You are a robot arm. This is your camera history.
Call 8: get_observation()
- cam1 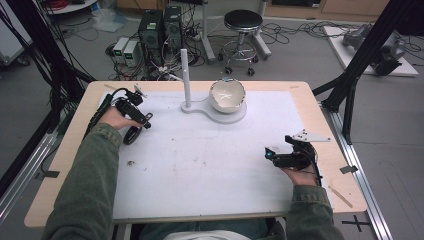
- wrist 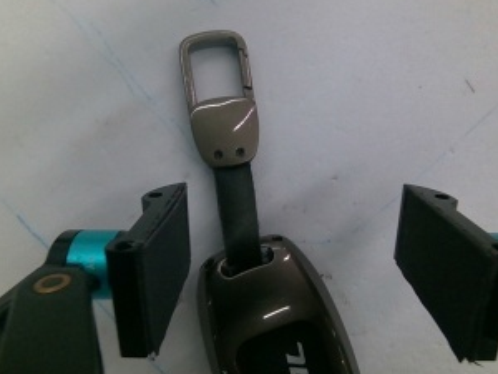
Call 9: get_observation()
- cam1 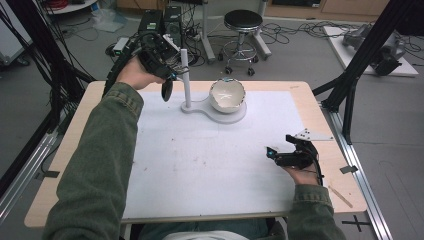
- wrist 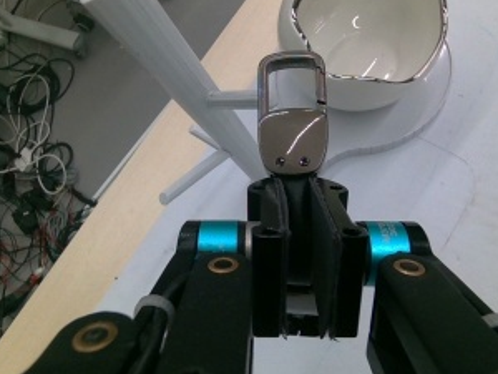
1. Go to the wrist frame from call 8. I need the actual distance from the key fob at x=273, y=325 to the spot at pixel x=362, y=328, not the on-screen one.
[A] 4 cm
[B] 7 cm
A
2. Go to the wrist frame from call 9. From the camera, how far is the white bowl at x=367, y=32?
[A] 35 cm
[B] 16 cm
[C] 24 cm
A
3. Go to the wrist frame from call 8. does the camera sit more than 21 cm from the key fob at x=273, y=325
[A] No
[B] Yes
A
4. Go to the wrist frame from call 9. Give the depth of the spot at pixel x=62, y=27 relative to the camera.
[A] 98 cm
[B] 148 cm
B
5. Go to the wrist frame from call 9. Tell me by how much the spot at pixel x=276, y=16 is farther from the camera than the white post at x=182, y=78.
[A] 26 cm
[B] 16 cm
A
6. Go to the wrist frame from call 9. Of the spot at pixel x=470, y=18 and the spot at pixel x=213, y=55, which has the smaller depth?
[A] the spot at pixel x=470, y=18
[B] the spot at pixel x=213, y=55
A
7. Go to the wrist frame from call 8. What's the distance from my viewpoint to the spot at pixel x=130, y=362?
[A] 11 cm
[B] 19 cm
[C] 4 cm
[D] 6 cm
A
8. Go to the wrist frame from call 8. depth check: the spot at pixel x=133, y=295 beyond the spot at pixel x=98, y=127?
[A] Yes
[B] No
B
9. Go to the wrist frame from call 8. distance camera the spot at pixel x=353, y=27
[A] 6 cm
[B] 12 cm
B
